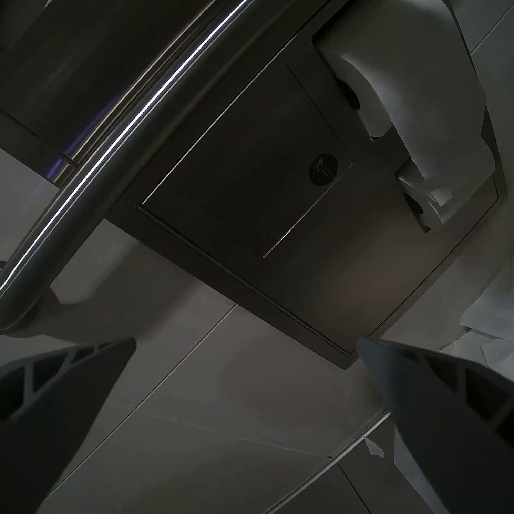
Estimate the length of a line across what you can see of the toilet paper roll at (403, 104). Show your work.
True size: about 12.7 cm
Endpoints: (365, 128), (471, 64)
Size in pixels = sqrt((471 - 365)^2 + (128 - 64)^2) = 124 px
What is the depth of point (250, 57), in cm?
29.0
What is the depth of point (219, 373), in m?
0.480
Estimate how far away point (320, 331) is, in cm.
51.1
